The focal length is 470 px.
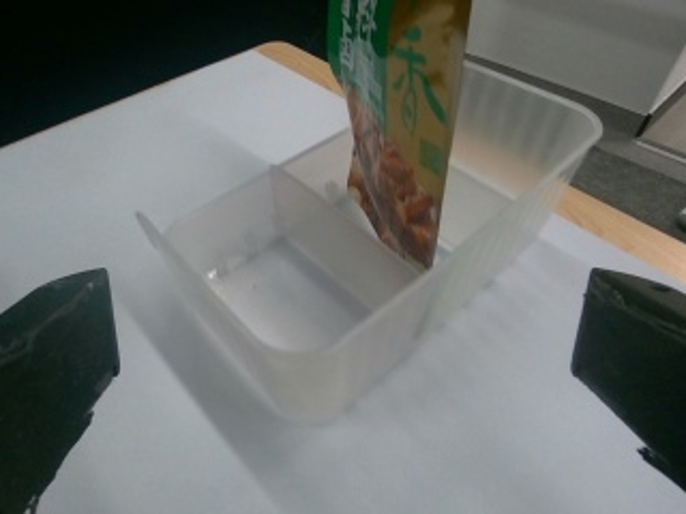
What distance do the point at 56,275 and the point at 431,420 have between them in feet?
0.863

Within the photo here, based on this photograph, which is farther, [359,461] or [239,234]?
[239,234]

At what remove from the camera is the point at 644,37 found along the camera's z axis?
136.8cm

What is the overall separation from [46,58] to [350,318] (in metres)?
1.161

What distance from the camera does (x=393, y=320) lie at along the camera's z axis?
19.7 cm

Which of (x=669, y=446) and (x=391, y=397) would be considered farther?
(x=391, y=397)

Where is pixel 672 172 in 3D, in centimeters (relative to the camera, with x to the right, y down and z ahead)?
(94.3, -24.4, 141.7)

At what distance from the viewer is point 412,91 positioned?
0.195m

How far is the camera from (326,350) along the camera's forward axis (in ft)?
0.559

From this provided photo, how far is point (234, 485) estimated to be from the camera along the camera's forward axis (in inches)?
8.83

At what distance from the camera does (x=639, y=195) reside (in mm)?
1349

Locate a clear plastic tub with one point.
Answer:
[354,322]

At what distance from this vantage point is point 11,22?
96.4 centimetres

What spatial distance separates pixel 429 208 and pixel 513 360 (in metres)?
0.114

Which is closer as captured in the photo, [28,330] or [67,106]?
[28,330]

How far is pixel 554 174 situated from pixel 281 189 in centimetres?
15.3

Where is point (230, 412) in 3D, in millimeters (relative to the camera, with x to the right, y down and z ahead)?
(-61, 84, 248)

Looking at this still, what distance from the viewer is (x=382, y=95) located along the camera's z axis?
0.218 m
